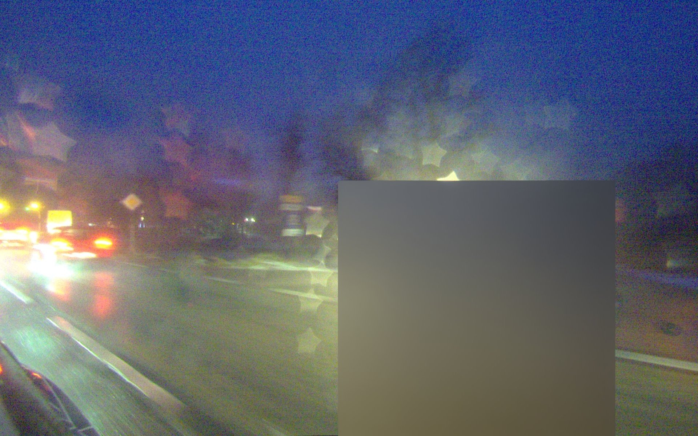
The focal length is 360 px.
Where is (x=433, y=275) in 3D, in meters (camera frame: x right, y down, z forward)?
(2.09, 1.34, 8.46)

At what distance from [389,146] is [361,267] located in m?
16.0

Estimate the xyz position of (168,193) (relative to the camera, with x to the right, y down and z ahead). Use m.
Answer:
(-14.40, -1.87, 29.88)

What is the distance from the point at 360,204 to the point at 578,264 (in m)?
13.6

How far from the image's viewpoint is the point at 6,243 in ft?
70.0

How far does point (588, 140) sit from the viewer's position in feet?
69.9

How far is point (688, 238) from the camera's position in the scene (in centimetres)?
1650

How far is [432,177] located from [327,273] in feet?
64.7

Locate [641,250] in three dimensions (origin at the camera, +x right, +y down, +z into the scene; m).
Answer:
(16.32, 1.82, 19.90)

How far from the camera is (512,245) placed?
36.9ft

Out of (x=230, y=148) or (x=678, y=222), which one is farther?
(x=230, y=148)

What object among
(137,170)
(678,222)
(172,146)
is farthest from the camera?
(137,170)

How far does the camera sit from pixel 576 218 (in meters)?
22.0

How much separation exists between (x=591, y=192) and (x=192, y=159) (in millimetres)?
27625

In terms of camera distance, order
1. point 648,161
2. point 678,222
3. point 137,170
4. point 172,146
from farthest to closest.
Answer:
point 137,170 > point 172,146 > point 648,161 > point 678,222

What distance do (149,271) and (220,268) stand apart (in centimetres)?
207

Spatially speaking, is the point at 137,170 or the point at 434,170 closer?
the point at 434,170

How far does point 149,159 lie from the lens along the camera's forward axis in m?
28.2

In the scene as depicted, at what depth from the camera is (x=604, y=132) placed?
68.1ft

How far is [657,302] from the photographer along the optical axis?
7382 mm

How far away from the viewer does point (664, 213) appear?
63.4ft

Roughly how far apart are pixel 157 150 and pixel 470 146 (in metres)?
24.7
